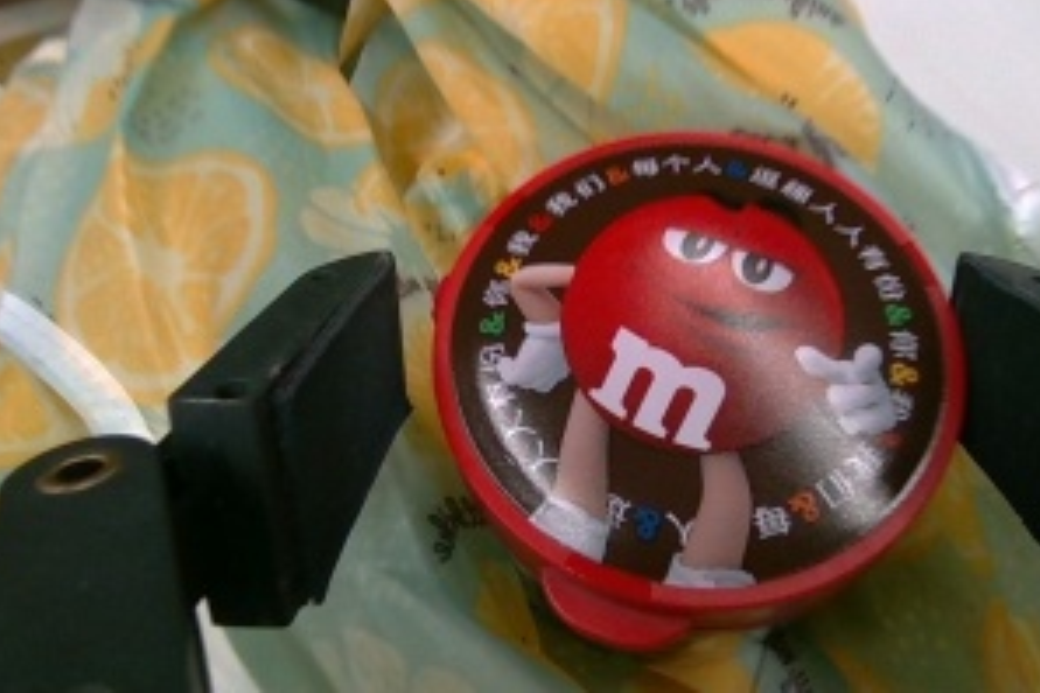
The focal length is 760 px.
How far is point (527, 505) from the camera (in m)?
0.075
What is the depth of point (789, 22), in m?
0.133
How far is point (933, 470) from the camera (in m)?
0.076
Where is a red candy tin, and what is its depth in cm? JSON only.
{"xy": [702, 348], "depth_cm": 8.2}
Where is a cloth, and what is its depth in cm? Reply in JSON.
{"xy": [225, 141], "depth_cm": 14.0}
